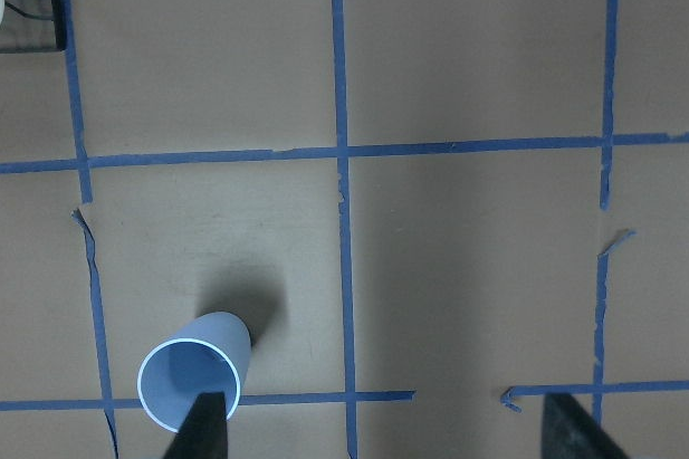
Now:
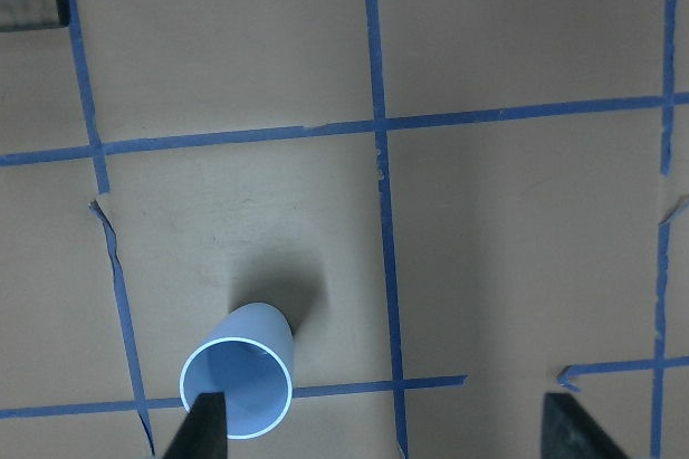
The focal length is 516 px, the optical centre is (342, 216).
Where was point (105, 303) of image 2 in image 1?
[80, 304]
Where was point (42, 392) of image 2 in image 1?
[16, 387]
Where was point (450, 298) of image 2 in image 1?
[402, 316]
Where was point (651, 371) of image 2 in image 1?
[590, 395]
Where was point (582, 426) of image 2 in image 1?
on the gripper
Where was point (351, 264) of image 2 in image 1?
[310, 279]
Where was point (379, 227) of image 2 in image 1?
[337, 246]
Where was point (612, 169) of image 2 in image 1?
[554, 203]
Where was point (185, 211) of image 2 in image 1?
[160, 223]
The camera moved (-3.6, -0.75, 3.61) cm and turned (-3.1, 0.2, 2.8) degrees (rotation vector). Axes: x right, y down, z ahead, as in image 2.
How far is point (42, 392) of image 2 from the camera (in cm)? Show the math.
Match in image 1: (16, 387)
Lens distortion: small
Corrected for the turn = (16, 387) rotated by (3.1, -0.2, -2.8) degrees = (27, 372)
Shift in y = 372 - 392 = -20 px
Pixels from centre = 372 - 216 = 156 px
Depth = (focal length × move down - pixels from centre × move ahead) / shift = (516 × (-0.75) - 156 × 3.61) / (-20) = (-387 - 563.16) / (-20) = -950.16 / (-20) = 47.5 cm
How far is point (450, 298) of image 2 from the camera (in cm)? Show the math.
Match in image 1: (402, 316)
Lens distortion: small
Corrected for the turn = (402, 316) rotated by (3.1, -0.2, -2.8) degrees = (404, 284)
Shift in x = 404 - 450 = -46 px
Pixels from centre = 404 - 342 = 62 px
Depth = (focal length × move right - pixels from centre × move ahead) / shift = (516 × (-3.6) - 62 × 3.61) / (-46) = (-1857.6 - 223.82) / (-46) = -2081.42 / (-46) = 45.2 cm
